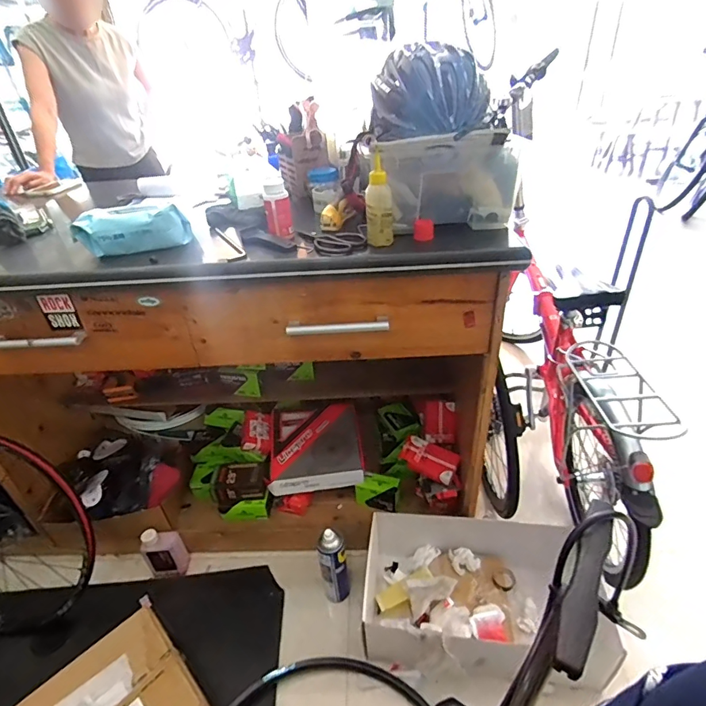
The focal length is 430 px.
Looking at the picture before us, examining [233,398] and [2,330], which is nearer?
[2,330]

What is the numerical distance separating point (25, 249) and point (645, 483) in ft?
4.415

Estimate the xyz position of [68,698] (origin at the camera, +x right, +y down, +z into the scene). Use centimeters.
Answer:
(-57.0, 69.3, 86.9)

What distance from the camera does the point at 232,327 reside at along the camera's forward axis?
0.822 metres

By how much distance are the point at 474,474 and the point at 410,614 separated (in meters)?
0.365

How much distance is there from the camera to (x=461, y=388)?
116.4 cm

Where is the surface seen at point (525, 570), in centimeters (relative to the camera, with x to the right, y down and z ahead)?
(43.5, 55.0, 109.6)

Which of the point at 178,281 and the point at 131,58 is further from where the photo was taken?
the point at 131,58

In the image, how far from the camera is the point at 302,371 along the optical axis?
1.259 metres

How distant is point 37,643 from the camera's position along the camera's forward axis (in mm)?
1122

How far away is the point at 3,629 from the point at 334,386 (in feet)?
3.455

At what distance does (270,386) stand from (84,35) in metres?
1.481

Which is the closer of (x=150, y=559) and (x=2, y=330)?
(x=2, y=330)

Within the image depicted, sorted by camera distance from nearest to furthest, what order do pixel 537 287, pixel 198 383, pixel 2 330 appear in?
1. pixel 2 330
2. pixel 198 383
3. pixel 537 287

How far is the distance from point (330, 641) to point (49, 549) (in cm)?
79.3

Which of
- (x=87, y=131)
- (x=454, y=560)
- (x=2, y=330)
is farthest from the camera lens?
(x=87, y=131)

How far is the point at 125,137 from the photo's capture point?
5.738 ft

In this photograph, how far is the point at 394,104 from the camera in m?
0.716

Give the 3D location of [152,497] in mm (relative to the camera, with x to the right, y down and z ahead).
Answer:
(-529, 381, 1142)

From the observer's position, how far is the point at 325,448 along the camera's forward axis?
3.982 ft

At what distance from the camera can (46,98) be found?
157.1cm

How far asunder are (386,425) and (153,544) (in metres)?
0.712

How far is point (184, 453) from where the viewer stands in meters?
1.305
